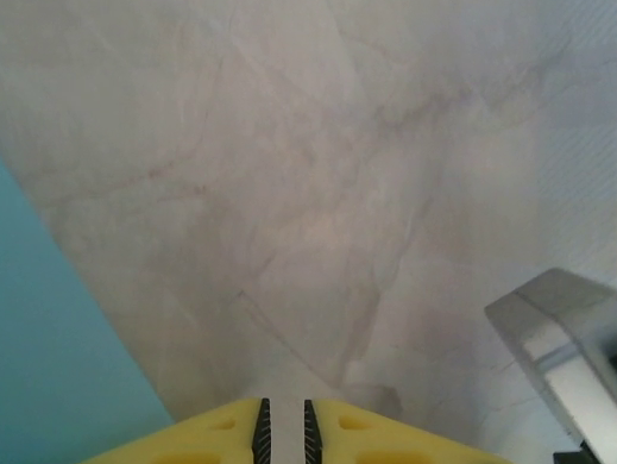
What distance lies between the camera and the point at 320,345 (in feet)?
0.38

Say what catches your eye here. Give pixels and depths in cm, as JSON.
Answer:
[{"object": "paper", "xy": [5, 351], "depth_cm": 6.8}]

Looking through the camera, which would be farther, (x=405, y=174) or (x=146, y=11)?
(x=405, y=174)

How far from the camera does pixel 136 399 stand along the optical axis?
83mm

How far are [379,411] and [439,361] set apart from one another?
1.28 inches

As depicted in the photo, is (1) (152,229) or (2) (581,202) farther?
(2) (581,202)

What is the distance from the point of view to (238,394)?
0.10 meters

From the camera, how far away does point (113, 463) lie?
0.06 m

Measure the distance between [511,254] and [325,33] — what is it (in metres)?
0.12

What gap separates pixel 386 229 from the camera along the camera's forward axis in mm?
133

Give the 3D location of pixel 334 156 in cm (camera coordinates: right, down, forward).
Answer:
(0.6, -1.9, 11.6)

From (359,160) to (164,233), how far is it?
5.8 centimetres

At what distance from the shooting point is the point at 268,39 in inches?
3.94

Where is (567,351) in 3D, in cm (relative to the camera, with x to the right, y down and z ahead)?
(5.1, 2.4, 9.3)

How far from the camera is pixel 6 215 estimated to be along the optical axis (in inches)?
2.64

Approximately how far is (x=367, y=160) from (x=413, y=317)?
0.05 meters

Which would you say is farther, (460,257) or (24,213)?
(460,257)

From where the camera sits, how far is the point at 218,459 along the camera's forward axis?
0.07 m
